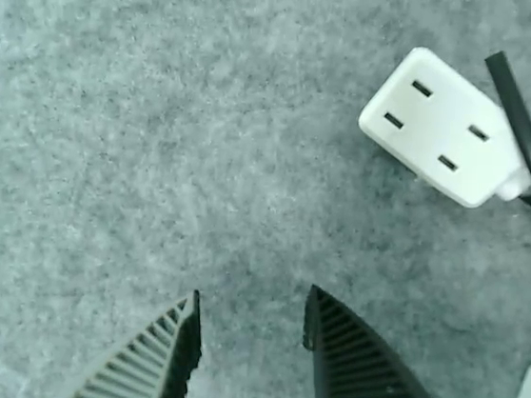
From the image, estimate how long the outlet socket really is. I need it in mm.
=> I'd put the outlet socket at 58 mm.
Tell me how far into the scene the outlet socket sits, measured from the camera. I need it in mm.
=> 132 mm.
